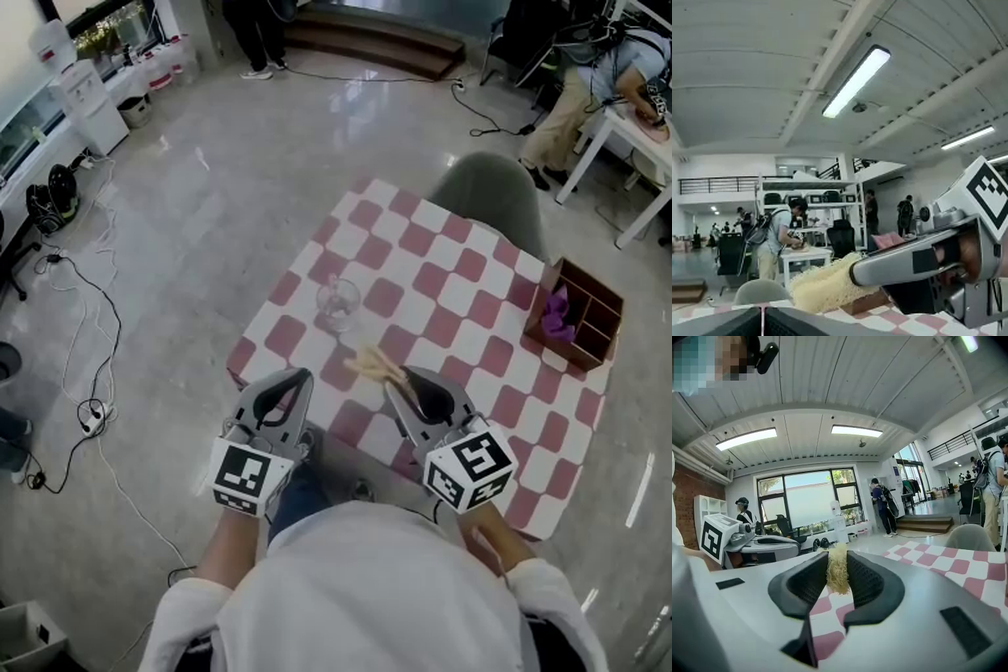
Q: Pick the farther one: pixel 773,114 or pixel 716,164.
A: pixel 716,164
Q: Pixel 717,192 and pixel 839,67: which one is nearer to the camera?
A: pixel 839,67
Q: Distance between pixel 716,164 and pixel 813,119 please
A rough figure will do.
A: around 2.9 metres
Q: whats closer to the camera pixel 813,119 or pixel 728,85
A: pixel 728,85
